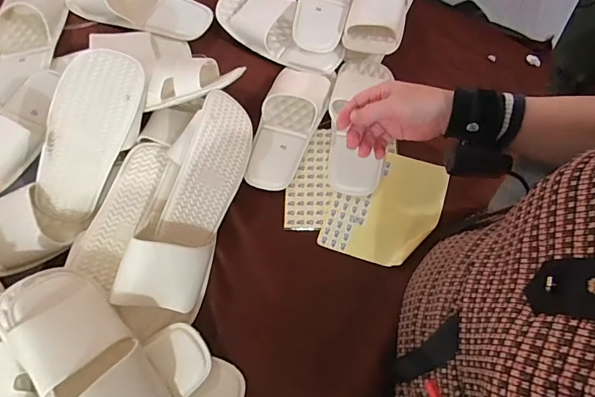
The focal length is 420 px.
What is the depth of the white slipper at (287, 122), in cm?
62.9
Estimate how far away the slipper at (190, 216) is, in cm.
55.8
